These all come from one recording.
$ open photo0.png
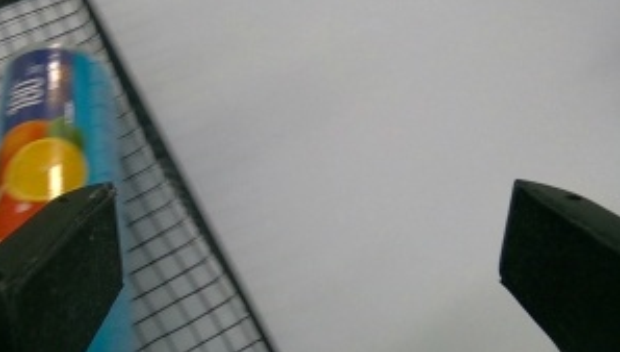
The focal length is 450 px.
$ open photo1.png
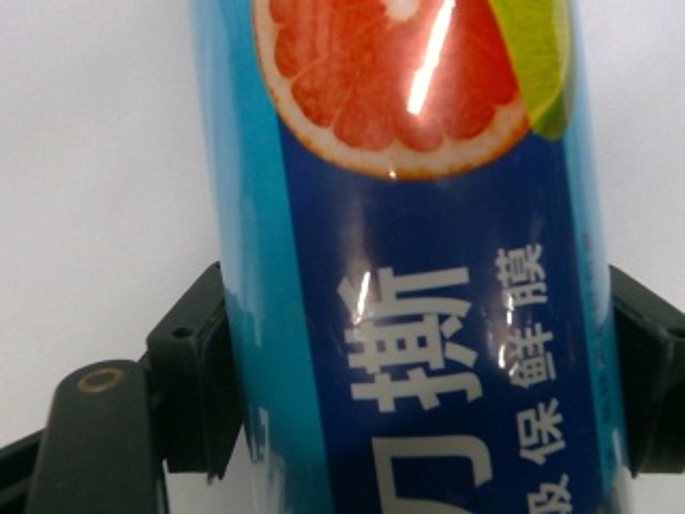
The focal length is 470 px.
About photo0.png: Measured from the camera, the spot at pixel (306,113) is 11.7 inches away.
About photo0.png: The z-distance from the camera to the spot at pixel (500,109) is 12.3 inches.
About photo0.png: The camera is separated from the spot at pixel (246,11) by 12.7 inches.
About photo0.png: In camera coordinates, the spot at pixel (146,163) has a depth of 10.7 inches.
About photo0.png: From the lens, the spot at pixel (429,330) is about 10.1 inches away.
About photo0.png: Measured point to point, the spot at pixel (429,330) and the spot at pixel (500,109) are 6.0 inches apart.
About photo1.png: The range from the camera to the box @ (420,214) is 1.8 inches.
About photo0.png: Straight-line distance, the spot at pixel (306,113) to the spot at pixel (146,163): 4.2 inches.
